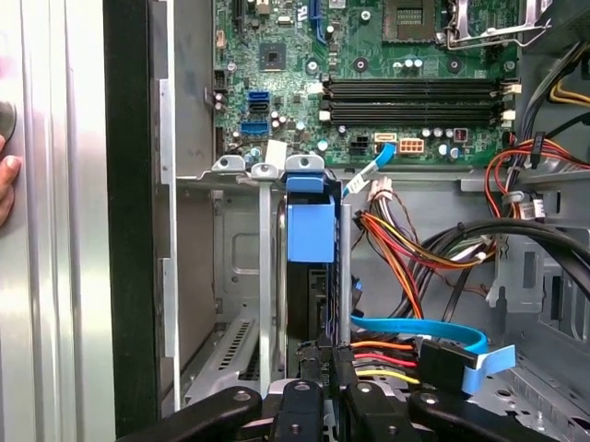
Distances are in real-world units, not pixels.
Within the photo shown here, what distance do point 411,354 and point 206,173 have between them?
13.1 cm

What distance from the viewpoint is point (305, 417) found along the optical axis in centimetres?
9.5

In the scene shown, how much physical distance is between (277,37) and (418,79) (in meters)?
0.122

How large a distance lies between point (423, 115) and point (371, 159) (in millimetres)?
54

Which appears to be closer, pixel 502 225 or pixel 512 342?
pixel 502 225

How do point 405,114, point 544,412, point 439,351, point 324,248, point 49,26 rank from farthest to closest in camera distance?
1. point 49,26
2. point 405,114
3. point 544,412
4. point 324,248
5. point 439,351

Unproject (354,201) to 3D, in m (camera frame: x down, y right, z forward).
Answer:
(-0.021, 0.052, 0.319)

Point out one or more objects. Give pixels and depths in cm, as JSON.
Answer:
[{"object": "disk", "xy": [308, 242], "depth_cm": 16.8}]

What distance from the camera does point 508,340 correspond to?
0.309 m

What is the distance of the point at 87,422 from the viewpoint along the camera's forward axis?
0.346 metres

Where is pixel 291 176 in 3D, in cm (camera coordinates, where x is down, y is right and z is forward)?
(-2.2, -0.1, 16.6)

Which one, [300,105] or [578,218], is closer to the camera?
[578,218]

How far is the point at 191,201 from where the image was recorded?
258mm

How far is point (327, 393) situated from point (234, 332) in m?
0.168

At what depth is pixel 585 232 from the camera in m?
0.221

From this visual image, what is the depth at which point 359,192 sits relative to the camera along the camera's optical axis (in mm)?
317

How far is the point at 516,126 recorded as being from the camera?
11.92 inches

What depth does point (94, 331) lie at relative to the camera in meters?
0.340
